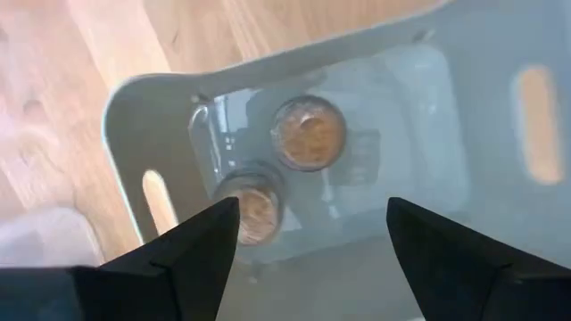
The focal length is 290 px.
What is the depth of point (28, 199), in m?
0.205
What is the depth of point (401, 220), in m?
0.098
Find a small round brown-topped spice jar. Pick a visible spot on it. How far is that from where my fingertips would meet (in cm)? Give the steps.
Where the fingertips would meet: pixel (314, 213), depth ≈ 11.0 cm
Small round brown-topped spice jar: pixel (308, 129), depth ≈ 14.0 cm
Ahead = object depth - fingertip depth = 14.0 - 11.0 = 3.0 cm
Right of the fingertips ≈ 0.0 cm
Down from the fingertips ≈ -3.5 cm
Total distance = √(ahead² + right² + down²) = √(3.0² + 0.0² + (-3.5)²) = 4.6 cm
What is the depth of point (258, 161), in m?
0.199
